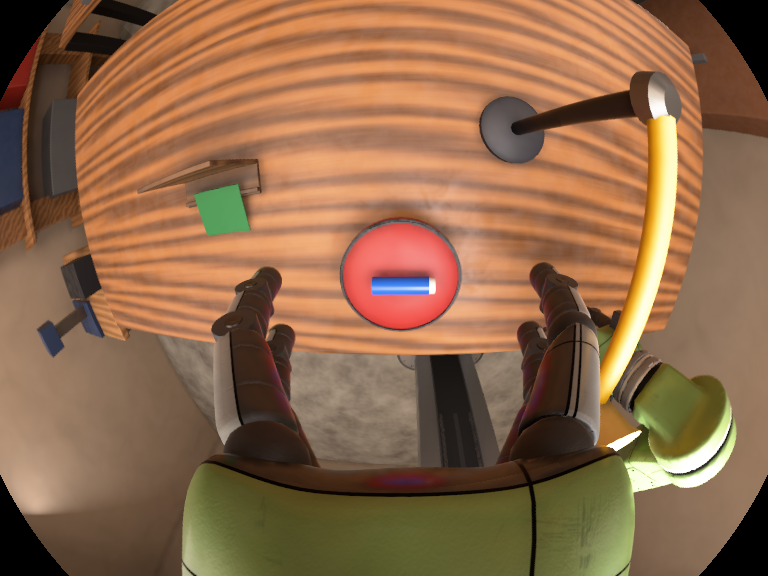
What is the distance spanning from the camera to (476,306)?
1.483ft

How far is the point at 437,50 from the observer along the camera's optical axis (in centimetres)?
26.7

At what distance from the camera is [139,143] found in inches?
12.85

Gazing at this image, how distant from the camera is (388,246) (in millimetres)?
350

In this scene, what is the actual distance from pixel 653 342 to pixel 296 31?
2679 mm

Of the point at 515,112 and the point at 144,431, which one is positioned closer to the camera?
the point at 515,112

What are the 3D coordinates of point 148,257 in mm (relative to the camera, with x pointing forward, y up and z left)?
(452, 77, 591)

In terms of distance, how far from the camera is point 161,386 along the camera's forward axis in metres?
1.719

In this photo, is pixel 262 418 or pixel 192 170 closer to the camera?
pixel 262 418

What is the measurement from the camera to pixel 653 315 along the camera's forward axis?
1.418 feet

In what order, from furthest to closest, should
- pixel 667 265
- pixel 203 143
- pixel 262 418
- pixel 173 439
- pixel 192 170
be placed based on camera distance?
1. pixel 173 439
2. pixel 667 265
3. pixel 203 143
4. pixel 192 170
5. pixel 262 418

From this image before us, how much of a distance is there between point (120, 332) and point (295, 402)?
1451 millimetres

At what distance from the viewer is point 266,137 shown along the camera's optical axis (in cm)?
34.1

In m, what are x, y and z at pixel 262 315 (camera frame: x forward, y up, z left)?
(0.091, -0.011, 0.047)

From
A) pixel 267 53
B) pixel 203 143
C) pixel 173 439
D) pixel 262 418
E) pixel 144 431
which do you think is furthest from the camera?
pixel 173 439

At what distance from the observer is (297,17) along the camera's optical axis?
0.783ft

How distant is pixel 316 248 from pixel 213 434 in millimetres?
3364

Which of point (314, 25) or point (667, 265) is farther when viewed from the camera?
point (667, 265)

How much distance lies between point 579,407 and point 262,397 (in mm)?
67

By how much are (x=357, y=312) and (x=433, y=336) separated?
0.173m

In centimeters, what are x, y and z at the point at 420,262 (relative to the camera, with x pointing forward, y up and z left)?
(35.6, 3.6, -5.1)

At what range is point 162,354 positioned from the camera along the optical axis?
1.805 m

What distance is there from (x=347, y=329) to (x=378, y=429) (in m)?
1.883
